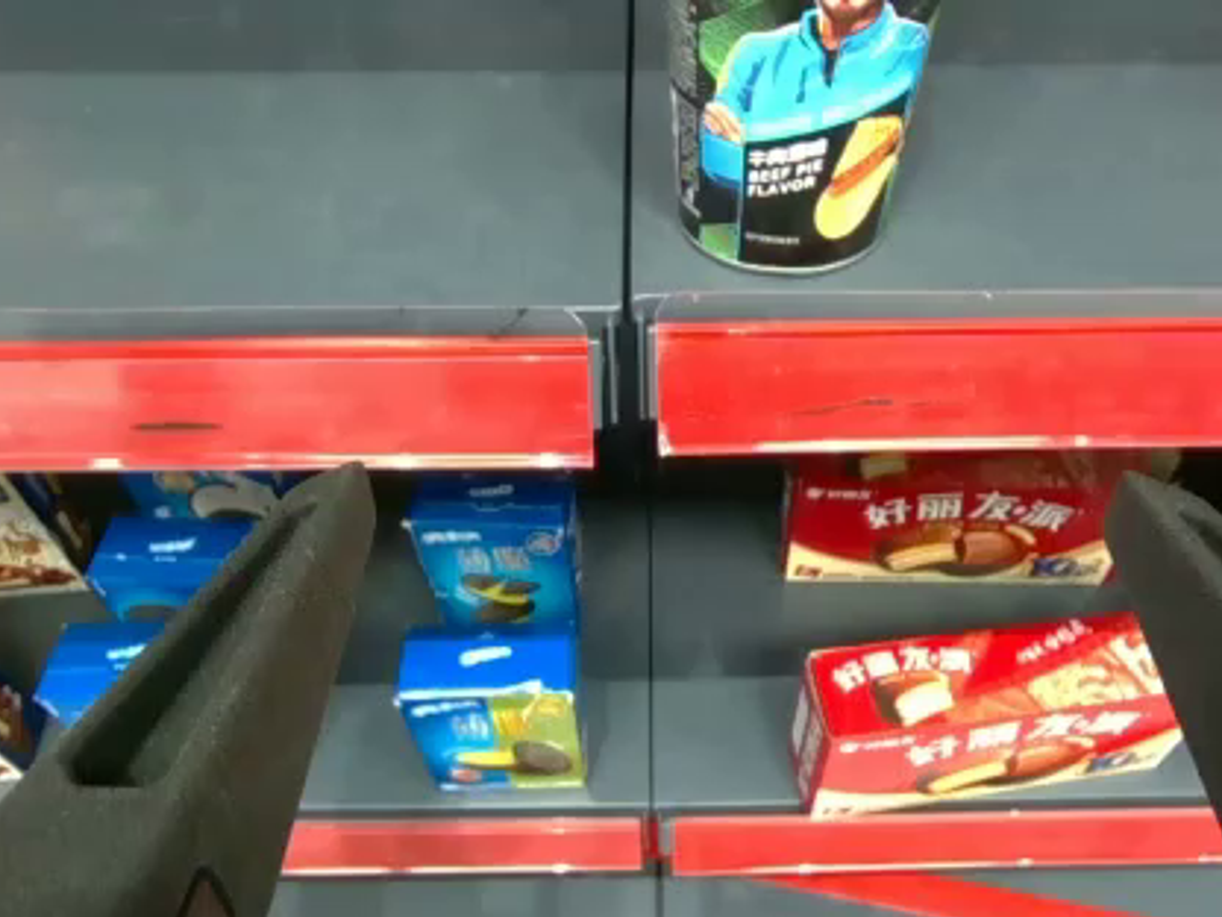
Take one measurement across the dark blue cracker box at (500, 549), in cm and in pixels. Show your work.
Physical size ≈ 9.9 cm
Edges: (418, 549), (577, 549)
Apparent size = 577 − 418 = 159 px
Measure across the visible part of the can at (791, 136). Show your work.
Physical size ≈ 6.9 cm
Edges: (677, 136), (906, 136)
Apparent size = 906 − 677 = 229 px
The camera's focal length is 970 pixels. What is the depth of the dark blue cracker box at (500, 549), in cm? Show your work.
Depth = focal length × physical size / apparent size = 970 × 9.9 / 159 = 60.4 cm
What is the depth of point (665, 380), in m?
0.300
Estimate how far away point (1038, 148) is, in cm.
34.9
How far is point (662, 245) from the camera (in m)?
0.310
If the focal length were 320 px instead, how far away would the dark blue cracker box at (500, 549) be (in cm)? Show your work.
Depth = focal length × physical size / apparent size = 320 × 9.9 / 159 = 19.9 cm
